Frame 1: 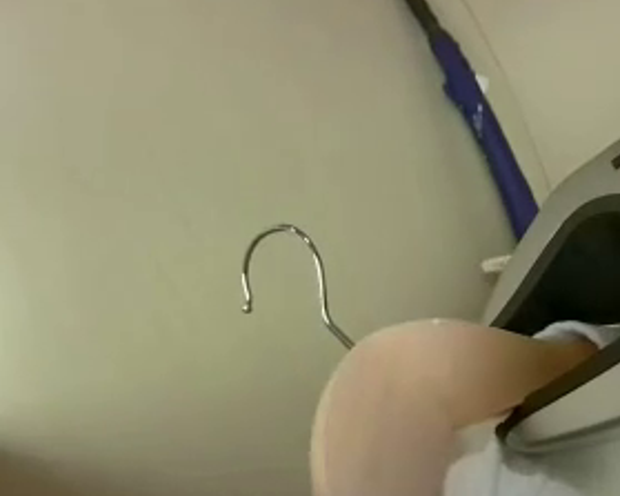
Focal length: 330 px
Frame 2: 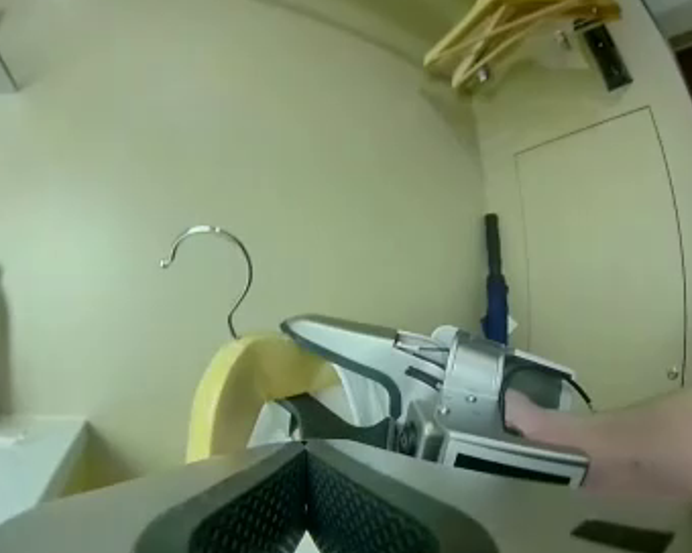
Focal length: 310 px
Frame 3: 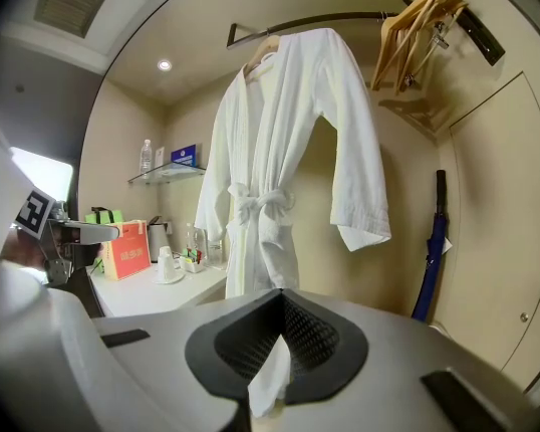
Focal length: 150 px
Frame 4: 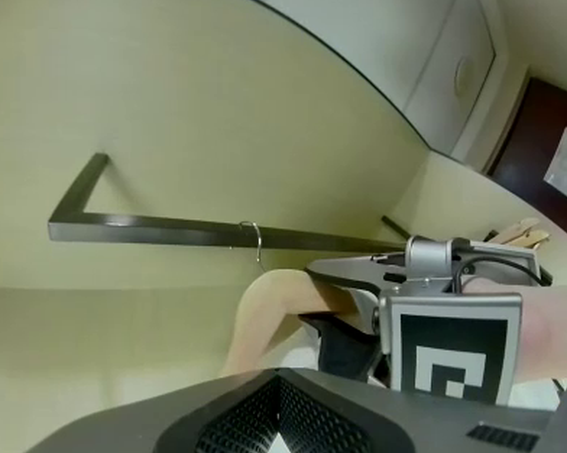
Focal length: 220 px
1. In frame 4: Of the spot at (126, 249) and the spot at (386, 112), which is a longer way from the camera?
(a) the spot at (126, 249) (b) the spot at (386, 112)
b
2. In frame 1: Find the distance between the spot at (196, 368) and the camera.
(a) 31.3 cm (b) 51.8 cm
a
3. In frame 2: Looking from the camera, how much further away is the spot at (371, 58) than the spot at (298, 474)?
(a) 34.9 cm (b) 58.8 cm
b
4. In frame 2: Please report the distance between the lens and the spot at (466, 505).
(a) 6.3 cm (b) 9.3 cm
a
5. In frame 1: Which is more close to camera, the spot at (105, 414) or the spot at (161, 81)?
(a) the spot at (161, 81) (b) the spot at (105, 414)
b
